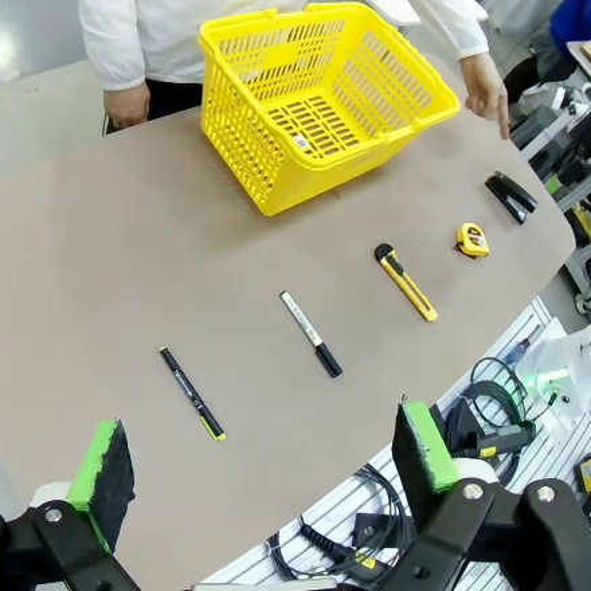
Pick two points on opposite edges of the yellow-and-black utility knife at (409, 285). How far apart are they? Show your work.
Actual size ≈ 14.9 cm
Opposite edges: (378, 245), (436, 320)
Size in the image = sqrt((436 - 378)^2 + (320 - 245)^2) = 95 px
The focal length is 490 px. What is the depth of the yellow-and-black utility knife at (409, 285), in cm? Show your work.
Depth = focal length * actual size / size in the image = 490 * 14.9 / 95 = 76.9 cm
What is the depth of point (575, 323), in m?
2.071
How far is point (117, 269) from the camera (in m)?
0.623
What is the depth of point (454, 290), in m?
0.758
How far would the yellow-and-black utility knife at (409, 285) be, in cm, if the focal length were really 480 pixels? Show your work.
Depth = focal length * actual size / size in the image = 480 * 14.9 / 95 = 75.3 cm
